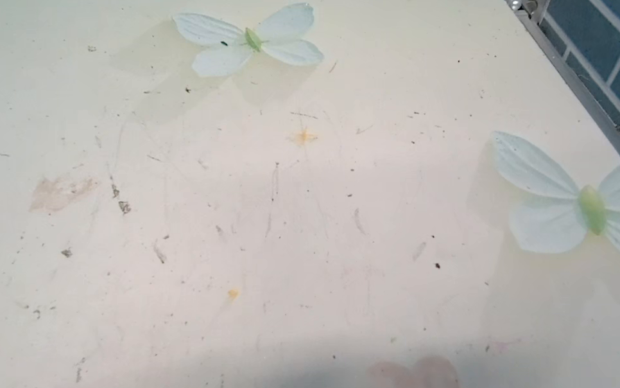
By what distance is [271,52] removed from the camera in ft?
1.026

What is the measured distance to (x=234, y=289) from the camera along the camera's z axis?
0.192 meters

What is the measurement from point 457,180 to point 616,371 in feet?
0.360

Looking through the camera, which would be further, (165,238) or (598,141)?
(598,141)

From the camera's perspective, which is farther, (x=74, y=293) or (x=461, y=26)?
(x=461, y=26)

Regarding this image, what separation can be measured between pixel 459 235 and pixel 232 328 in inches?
4.55

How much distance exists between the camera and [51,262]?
0.202 meters

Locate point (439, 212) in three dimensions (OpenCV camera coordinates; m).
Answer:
(0.068, 0.010, 0.220)

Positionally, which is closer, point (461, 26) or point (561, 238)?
point (561, 238)

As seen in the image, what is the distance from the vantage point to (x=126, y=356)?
6.79 inches

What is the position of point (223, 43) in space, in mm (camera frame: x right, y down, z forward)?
(-61, -99, 319)

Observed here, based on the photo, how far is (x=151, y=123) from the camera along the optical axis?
10.38 inches

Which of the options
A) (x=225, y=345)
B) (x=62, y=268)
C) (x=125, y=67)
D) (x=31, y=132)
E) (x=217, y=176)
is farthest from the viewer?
(x=125, y=67)

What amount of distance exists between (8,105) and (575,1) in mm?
442

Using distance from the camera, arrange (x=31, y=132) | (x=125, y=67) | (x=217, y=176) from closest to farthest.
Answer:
1. (x=217, y=176)
2. (x=31, y=132)
3. (x=125, y=67)

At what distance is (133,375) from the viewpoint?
0.549 feet

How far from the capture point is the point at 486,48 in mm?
319

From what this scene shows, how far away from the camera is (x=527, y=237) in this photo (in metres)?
0.210

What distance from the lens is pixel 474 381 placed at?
164 millimetres

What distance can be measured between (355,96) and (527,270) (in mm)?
145

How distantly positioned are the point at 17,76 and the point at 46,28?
5.6 cm

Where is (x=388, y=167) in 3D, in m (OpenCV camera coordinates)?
(0.045, -0.012, 0.240)

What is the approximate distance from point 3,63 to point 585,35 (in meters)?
0.447
